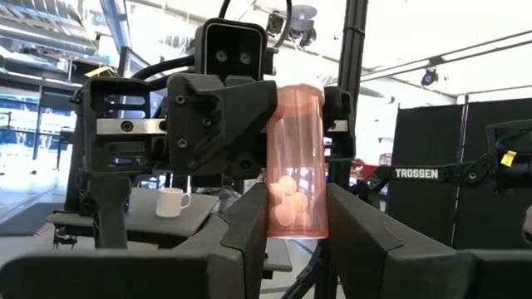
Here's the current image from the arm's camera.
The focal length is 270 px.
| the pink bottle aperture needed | 22 mm |
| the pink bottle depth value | 105 mm |
